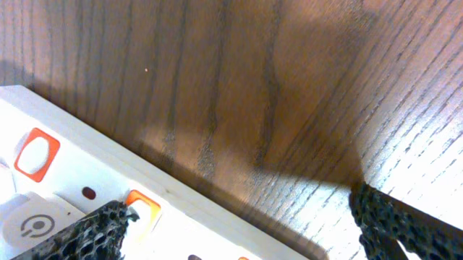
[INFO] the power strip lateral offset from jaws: Left 6cm
